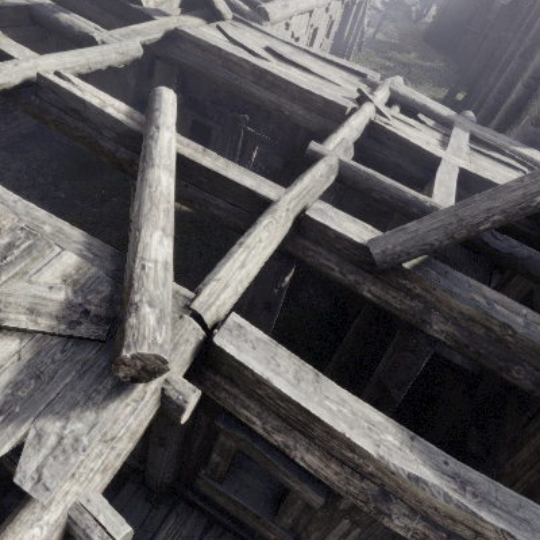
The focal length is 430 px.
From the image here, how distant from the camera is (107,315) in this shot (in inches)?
154

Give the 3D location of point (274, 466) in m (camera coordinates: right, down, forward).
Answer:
(0.05, 1.98, 4.61)

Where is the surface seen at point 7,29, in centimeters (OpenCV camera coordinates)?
(-509, -468, 796)

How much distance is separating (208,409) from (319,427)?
139 cm

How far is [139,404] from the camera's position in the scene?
364 centimetres

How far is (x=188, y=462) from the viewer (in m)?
5.55

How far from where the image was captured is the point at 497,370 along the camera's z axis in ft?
18.8

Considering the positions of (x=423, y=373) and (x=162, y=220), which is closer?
(x=162, y=220)

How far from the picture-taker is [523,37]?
828 inches

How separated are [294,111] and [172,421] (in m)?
6.82

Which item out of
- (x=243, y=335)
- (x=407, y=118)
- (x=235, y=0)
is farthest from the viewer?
(x=235, y=0)

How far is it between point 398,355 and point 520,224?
4220mm

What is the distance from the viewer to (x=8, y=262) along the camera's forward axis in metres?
3.92

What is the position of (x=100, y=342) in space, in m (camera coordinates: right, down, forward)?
(-1.47, 0.61, 3.81)

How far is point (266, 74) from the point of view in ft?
29.3

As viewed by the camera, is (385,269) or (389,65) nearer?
(385,269)

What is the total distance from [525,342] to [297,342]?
6.49 m

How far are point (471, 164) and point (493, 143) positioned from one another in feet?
5.74

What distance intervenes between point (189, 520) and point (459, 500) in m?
3.57

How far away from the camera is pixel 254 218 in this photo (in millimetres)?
6116

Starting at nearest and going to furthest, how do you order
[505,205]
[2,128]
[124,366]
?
[124,366], [505,205], [2,128]

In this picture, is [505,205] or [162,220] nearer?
[162,220]

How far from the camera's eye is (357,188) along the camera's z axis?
7.07 meters
